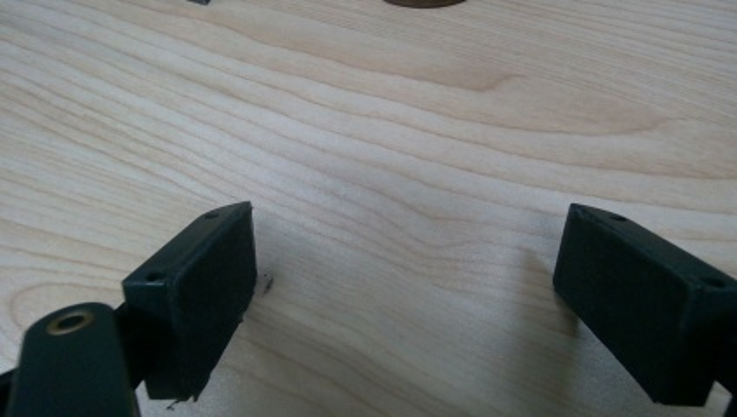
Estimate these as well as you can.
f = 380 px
Point (475, 221) and point (96, 42): which is further from the camera? -> Point (96, 42)
I want to know how far point (256, 115) is from the camera. Roughly is fine. -> 13 cm
Range to point (544, 357)? Roughly is fine. -> 9 cm
need distance point (715, 245) to point (524, 327)
Roughly is fine. -> 6 cm
How far into the scene is point (524, 327), counting from the camera? Roughly is fine. -> 10 cm
How far is point (515, 89) beyond point (715, 245) as seen from the camera? Roughly is fine. -> 3 cm
How far apart, point to point, are point (256, 115) and point (515, 89)? Roughly is fine. -> 9 cm
